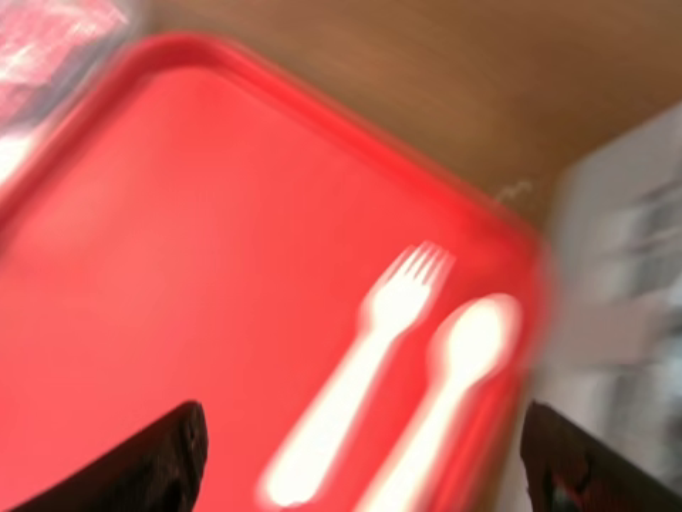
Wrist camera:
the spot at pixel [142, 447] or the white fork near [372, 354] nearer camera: the spot at pixel [142, 447]
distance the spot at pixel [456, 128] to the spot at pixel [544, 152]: 71 mm
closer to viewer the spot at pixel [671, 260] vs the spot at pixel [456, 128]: the spot at pixel [671, 260]
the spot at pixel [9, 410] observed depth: 238 mm
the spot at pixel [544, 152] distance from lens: 337 mm
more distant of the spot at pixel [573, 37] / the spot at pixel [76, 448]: the spot at pixel [573, 37]
